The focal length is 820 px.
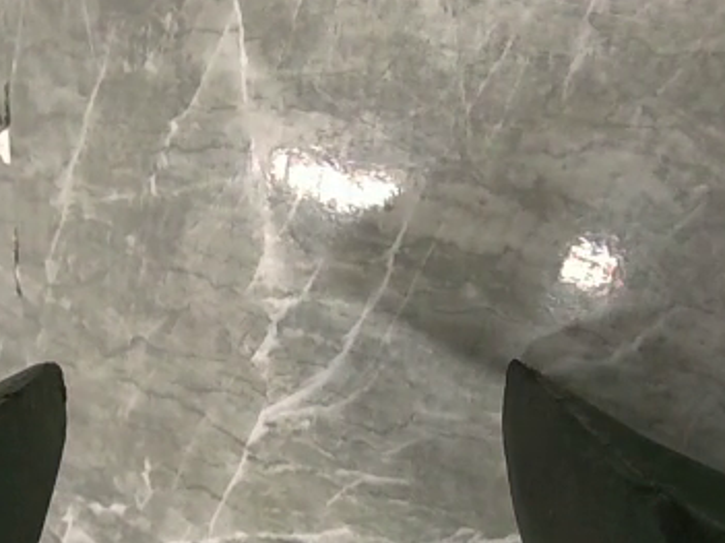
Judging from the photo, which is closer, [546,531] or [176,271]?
[546,531]

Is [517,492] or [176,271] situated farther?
[176,271]

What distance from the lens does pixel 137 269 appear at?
0.199m

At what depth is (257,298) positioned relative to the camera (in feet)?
0.592

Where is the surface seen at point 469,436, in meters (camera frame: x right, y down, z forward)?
(0.021, 0.032, 0.161)

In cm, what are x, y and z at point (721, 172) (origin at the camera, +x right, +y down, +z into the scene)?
(5.2, -1.4, 12.2)

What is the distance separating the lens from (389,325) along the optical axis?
0.535 feet

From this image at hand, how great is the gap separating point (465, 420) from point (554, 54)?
0.232 ft

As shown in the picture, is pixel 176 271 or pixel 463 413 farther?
pixel 176 271

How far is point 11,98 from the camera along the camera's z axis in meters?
0.206

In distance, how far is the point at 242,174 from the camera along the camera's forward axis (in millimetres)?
171

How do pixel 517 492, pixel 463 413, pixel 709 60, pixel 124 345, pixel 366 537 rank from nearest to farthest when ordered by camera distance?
pixel 709 60
pixel 517 492
pixel 463 413
pixel 366 537
pixel 124 345

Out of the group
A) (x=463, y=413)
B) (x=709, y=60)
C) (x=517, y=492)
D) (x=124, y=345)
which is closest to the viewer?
(x=709, y=60)

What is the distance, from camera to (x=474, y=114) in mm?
140

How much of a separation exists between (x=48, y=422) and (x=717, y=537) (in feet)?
0.344

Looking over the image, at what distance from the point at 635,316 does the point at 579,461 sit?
0.123 ft

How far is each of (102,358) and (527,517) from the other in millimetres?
132

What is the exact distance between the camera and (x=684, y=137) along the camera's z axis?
0.124 m

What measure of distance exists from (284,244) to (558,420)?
7.5cm

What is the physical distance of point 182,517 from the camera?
221 millimetres

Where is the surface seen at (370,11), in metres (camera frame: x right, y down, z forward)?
(0.001, -0.046, 0.144)

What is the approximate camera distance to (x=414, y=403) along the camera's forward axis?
166 millimetres

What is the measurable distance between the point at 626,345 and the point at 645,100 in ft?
0.133
